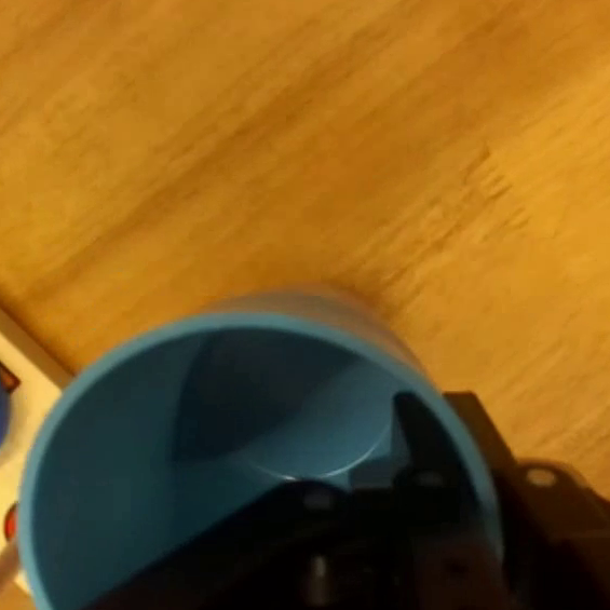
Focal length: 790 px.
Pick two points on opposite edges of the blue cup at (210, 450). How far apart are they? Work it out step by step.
Real size ≈ 7.0 cm
Opposite edges: (23, 482), (452, 409)
Apparent size = √((452 − 23)² + (482 − 409)²) = 435 px
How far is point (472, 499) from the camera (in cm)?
12.9
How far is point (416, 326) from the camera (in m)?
0.215
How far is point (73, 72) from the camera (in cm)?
20.3
